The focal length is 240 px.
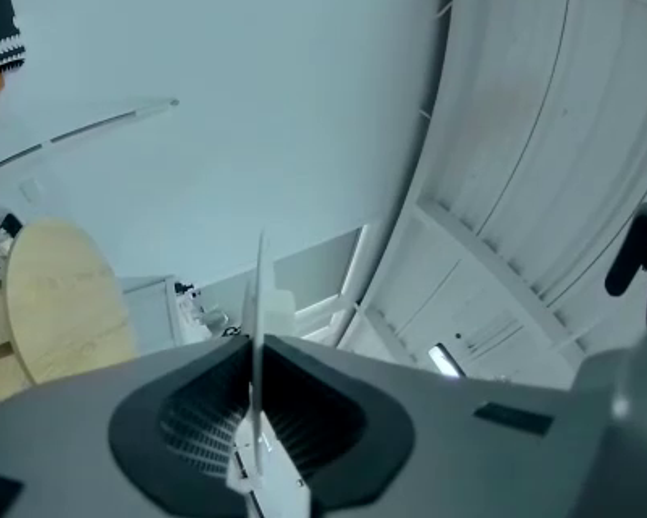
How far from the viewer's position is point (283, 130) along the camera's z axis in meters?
1.07

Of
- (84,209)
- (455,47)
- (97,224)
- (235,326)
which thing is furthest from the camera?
(235,326)

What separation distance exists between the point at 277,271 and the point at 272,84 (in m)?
1.58

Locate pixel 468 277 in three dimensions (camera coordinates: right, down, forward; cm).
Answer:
(120.2, 17.7, 199.5)

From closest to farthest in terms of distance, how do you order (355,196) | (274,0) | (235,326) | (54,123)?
(54,123) < (274,0) < (355,196) < (235,326)

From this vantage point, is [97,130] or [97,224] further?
[97,224]

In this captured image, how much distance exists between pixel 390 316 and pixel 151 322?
8.831 feet

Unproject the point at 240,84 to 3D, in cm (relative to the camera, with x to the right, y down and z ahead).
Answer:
(-31.4, -71.6, 79.8)

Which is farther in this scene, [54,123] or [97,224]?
[97,224]

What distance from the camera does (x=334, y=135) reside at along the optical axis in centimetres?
126.7

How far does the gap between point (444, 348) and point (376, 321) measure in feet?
4.06

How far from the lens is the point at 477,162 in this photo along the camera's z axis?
154.2cm

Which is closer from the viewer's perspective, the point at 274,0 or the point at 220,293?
the point at 274,0

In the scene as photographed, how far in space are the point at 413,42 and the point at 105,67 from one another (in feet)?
5.16

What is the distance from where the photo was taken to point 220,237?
1.33m

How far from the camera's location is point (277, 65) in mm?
823

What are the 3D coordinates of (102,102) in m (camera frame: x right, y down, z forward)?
(-0.776, -0.554, 0.524)

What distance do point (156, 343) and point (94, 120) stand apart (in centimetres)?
113.3

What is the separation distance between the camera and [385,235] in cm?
251.9

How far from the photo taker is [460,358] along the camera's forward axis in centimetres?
234.9

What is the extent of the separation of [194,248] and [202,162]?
1.801ft

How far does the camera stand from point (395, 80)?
122.4 centimetres

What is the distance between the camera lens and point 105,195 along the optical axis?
763 millimetres
